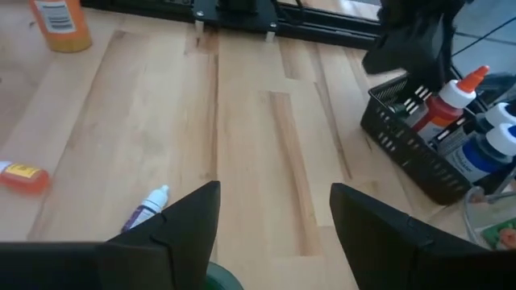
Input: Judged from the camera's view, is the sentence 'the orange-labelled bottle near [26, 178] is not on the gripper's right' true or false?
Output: true
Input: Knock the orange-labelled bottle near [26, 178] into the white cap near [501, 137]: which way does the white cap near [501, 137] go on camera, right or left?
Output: right
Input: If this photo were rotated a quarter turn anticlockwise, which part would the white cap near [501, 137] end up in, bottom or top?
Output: top
